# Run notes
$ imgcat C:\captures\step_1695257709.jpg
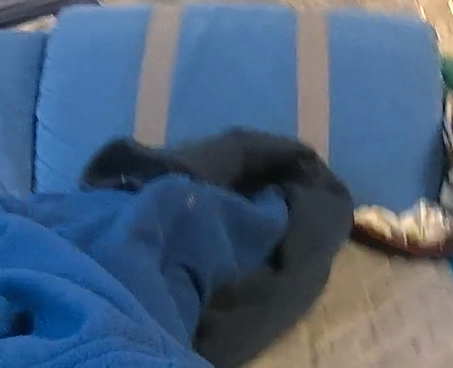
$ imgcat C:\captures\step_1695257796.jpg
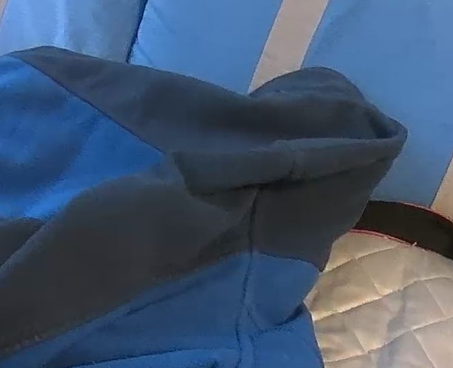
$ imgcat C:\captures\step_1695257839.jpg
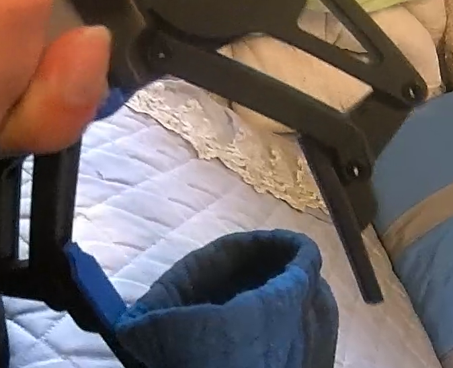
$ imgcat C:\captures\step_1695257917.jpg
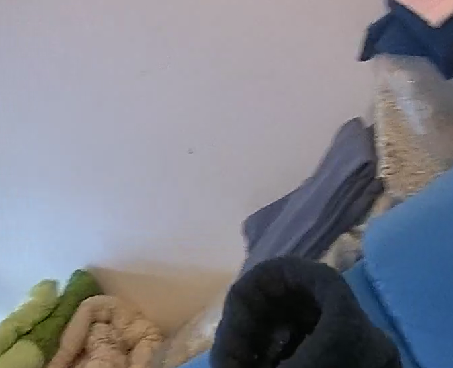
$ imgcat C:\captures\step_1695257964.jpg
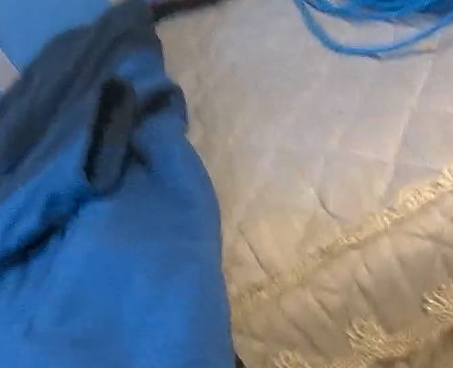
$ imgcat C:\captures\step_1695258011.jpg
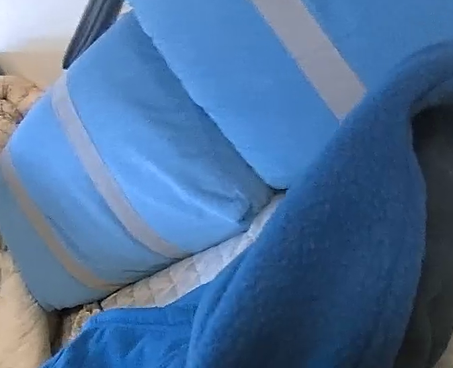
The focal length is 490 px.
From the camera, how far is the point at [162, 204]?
0.670 meters.
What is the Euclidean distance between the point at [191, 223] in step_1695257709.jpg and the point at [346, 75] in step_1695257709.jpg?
0.391 meters.
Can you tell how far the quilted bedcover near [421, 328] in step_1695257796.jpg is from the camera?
0.398 meters.
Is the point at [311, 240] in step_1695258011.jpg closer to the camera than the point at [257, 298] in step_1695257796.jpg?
Yes.
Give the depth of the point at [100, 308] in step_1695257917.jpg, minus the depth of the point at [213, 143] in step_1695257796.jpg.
0.664 meters.
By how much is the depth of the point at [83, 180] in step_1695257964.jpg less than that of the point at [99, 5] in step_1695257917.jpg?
0.486 meters.
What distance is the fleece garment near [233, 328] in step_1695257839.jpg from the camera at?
0.106 meters.
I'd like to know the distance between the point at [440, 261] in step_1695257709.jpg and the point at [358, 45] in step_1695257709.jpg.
0.329 meters.
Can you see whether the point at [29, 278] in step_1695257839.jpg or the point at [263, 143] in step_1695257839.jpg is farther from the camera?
The point at [263, 143] in step_1695257839.jpg.
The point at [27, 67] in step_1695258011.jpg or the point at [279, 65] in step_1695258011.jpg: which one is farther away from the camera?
The point at [27, 67] in step_1695258011.jpg.
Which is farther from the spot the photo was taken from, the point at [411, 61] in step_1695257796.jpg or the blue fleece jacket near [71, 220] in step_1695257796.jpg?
The point at [411, 61] in step_1695257796.jpg.
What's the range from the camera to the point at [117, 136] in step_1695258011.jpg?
0.662 meters.
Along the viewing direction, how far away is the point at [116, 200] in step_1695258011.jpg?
0.712 meters.
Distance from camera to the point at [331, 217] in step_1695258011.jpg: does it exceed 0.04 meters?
Yes.
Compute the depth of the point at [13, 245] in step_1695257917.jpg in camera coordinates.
1.264 meters.
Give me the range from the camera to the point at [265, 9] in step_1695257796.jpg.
0.531 meters.
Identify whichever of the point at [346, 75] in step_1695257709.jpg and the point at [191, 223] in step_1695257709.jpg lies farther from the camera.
The point at [346, 75] in step_1695257709.jpg.
